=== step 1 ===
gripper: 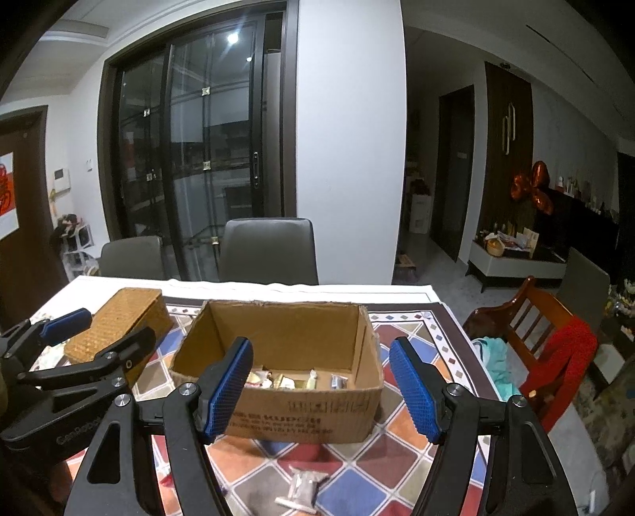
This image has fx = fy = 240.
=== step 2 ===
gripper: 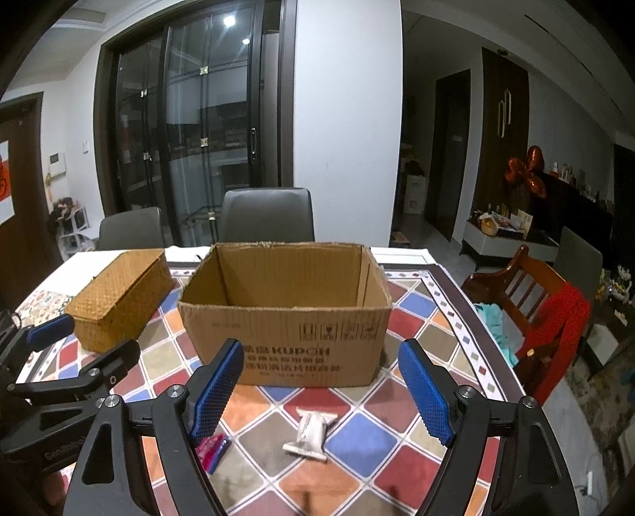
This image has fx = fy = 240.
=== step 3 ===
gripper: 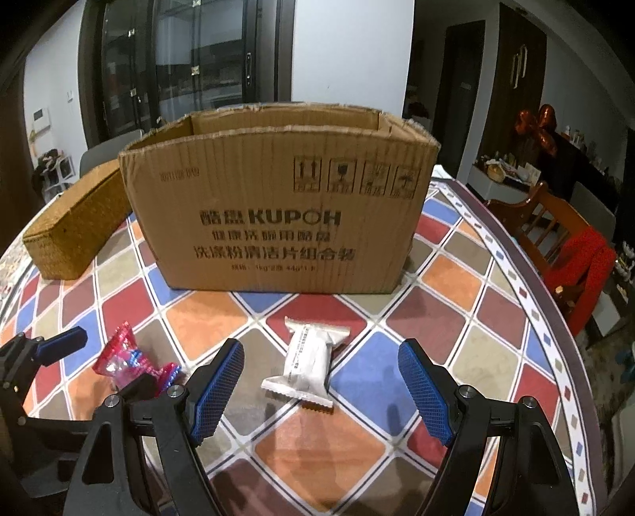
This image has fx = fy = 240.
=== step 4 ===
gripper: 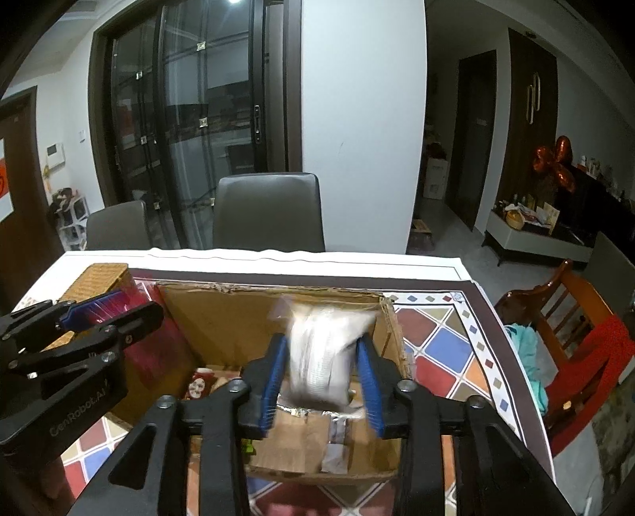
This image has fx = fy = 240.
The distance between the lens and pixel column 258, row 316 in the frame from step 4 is 0.23 m.
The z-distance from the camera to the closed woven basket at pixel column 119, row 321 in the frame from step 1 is 0.36 m.
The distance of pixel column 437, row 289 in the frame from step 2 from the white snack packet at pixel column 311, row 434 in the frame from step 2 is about 0.43 m.
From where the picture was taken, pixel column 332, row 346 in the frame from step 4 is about 0.10 m away.
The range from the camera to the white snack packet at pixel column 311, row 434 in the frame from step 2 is 0.23 m.
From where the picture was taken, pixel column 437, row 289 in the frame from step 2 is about 0.53 m away.
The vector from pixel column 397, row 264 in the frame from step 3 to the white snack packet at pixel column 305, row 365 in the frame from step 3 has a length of 0.11 m.
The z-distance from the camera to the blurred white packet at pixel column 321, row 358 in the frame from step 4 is 0.10 m.
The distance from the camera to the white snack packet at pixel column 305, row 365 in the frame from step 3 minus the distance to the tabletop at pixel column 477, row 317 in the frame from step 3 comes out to -0.06 m.
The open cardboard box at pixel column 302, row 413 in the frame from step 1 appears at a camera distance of 0.23 m.
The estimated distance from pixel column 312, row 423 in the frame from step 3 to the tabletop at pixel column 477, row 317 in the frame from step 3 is 0.19 m.
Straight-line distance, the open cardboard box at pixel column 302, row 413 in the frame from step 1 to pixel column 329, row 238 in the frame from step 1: 1.23 m.
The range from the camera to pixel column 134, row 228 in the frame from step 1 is 1.58 m.
